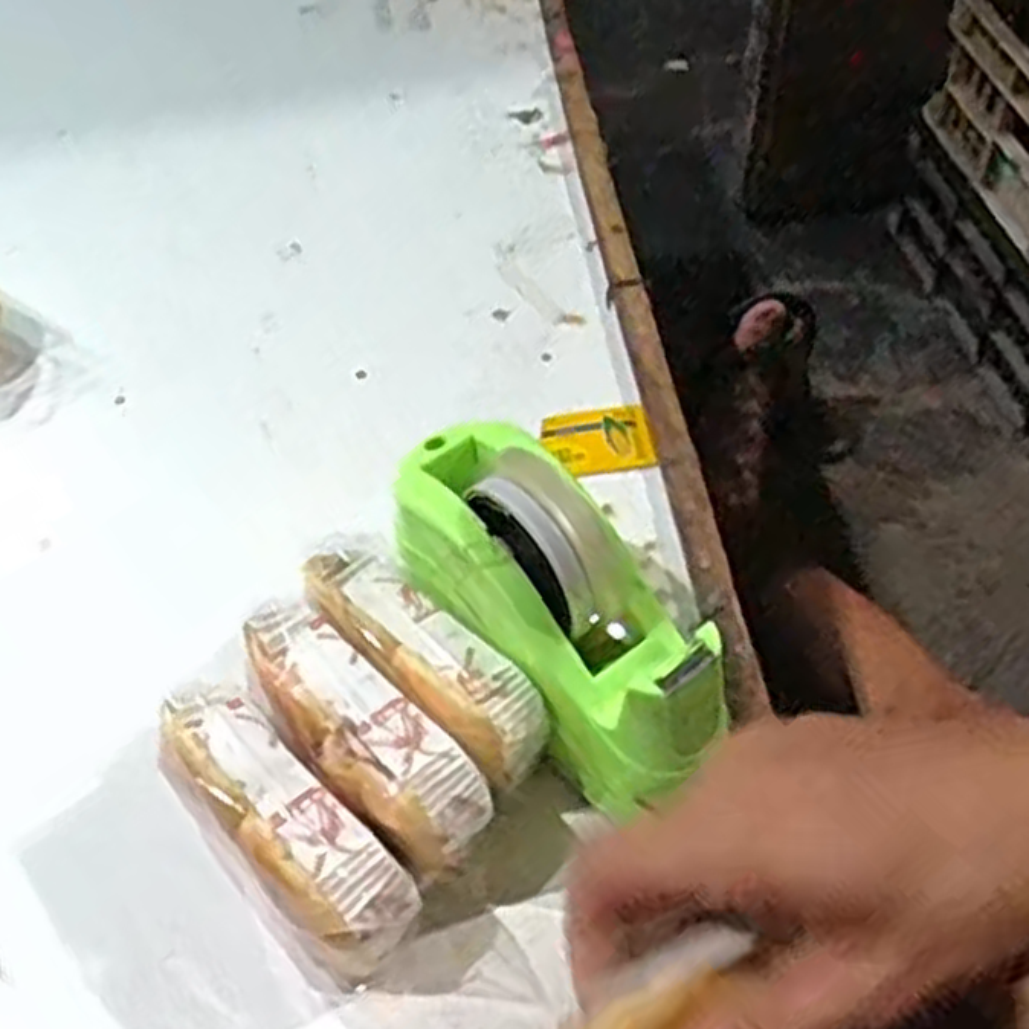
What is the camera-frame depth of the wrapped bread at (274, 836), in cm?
46.0
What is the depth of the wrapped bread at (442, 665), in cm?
51.4
